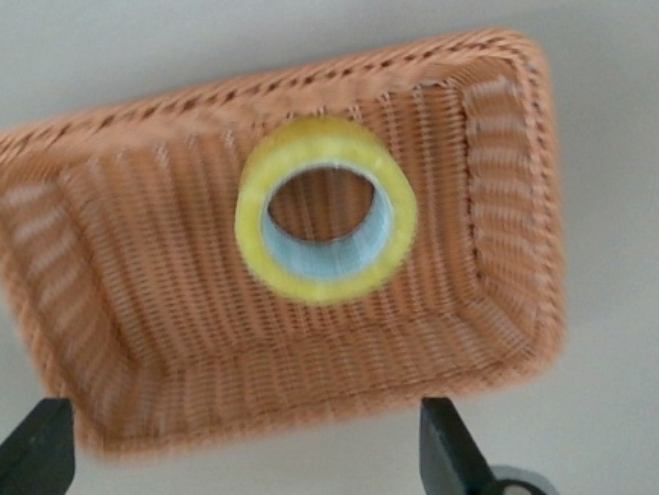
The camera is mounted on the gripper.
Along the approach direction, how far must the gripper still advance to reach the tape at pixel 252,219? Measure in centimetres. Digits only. 20
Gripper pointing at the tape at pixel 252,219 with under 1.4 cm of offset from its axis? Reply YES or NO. NO
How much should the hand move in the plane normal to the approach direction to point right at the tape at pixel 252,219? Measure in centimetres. 1 to the left and 3 up
